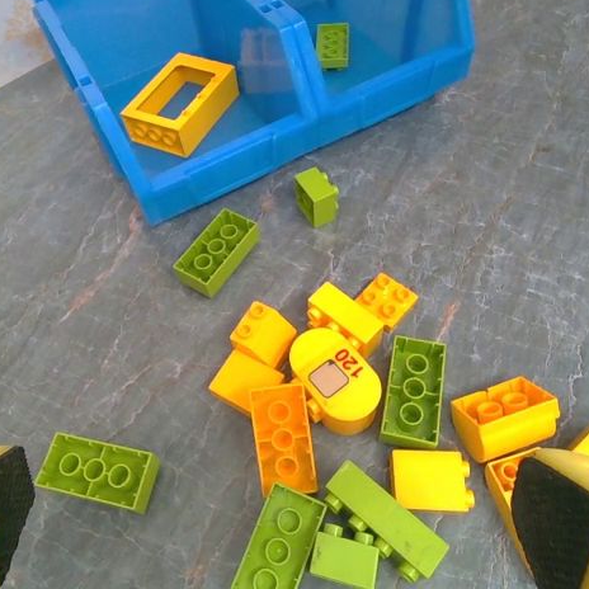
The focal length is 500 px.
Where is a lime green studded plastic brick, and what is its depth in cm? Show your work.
Pixel: (89, 469)
Edges: (46, 457), (153, 485)
Span in pixels = sqrt((153 - 46)^2 + (485 - 457)^2) = 111 px
Real span: about 6.7 cm
Distance from the camera = focal length * real span / span in pixels = 500 * 6.7 / 111 = 30.2 cm
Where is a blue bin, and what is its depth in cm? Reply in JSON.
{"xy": [112, 31], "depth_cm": 48.5}
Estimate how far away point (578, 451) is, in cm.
26.1
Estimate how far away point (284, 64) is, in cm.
36.7
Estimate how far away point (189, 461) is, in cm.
30.8
